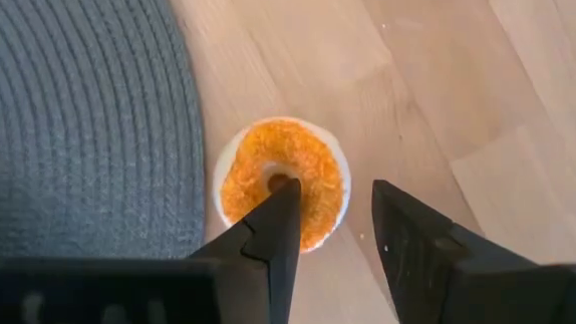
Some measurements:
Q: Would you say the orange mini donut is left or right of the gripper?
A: left
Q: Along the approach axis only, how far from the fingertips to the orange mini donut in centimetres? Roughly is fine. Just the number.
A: 1
